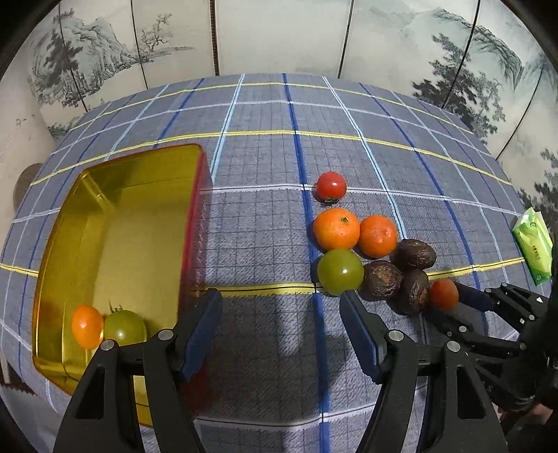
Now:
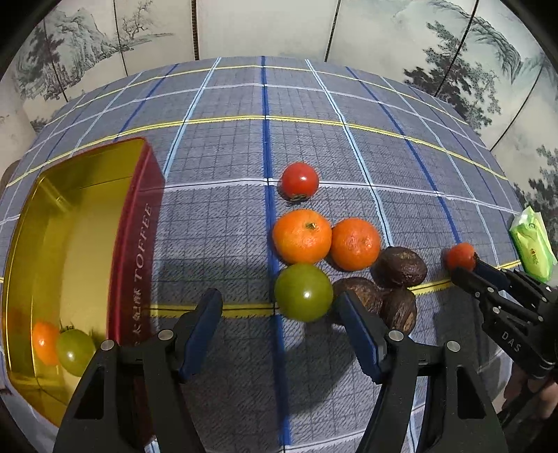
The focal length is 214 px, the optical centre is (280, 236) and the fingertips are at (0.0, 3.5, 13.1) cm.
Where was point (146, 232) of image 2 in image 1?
[203, 226]
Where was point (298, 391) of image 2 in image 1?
[335, 359]
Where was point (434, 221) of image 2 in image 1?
[441, 221]
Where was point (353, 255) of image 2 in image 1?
[376, 243]
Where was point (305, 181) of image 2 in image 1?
[336, 186]
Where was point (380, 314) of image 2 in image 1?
[400, 287]
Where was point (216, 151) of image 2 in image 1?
[256, 160]
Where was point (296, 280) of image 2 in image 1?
[335, 260]
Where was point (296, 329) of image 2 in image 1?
[333, 304]
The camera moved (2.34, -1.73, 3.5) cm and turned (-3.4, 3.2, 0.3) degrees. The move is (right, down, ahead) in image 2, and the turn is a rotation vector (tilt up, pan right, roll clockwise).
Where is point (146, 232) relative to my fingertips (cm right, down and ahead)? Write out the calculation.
Match in image 1: (203, 226)
Lens distortion: too large to triangulate
Depth by eye ≈ 13.5 cm
Right of the camera ≈ -9.8 cm
Down from the camera ≈ -0.2 cm
From the fingertips = (right, down, depth) − fingertips = (-9.8, -0.2, 13.5) − (0.0, 3.5, 13.1) = (-9.8, -3.7, 0.4) cm
Would closing now pinch that exact spot? no
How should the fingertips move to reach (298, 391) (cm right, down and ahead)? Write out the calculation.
Match in image 1: (335, 359)
Lens distortion: too large to triangulate
Depth by eye ≈ 11.4 cm
Right of the camera ≈ 1.2 cm
Down from the camera ≈ 10.2 cm
From the fingertips = (right, down, depth) − fingertips = (1.2, 10.2, 11.4) − (0.0, 3.5, 13.1) = (1.2, 6.7, -1.7) cm
Would closing now pinch that exact spot? no
